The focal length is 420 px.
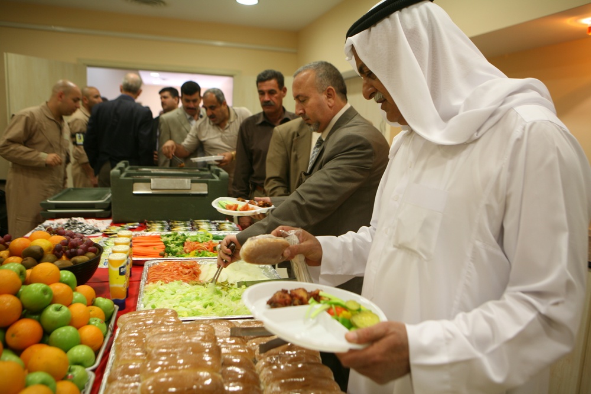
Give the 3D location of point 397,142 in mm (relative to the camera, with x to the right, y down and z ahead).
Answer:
(386, -206, 1585)

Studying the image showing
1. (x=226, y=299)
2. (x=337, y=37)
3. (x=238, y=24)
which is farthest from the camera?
(x=238, y=24)

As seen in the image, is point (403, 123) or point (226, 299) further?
point (226, 299)

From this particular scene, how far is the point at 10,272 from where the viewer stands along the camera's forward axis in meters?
1.24

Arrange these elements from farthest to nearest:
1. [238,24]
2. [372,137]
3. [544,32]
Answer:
[238,24] > [544,32] > [372,137]

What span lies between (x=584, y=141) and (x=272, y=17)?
495cm

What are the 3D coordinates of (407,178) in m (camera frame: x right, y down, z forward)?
(0.36, -0.06, 1.33)

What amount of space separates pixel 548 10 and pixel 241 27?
17.9 feet

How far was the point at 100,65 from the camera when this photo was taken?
6.70 meters

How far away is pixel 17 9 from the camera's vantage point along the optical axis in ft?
20.5

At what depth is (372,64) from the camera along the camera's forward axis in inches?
51.6

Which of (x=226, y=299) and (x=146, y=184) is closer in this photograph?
(x=226, y=299)

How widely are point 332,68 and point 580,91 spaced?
1.96 metres

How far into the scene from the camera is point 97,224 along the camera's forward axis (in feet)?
10.1

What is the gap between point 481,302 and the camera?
109cm

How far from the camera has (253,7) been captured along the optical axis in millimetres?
6105

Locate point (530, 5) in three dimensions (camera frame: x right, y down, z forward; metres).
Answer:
(1.57, -1.28, 2.79)

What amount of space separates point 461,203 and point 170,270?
1.52m

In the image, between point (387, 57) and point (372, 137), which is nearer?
point (387, 57)

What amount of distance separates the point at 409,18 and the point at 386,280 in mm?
784

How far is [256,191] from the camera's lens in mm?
4262

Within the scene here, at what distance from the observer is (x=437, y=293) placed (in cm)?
114

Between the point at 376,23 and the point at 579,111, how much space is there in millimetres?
2621
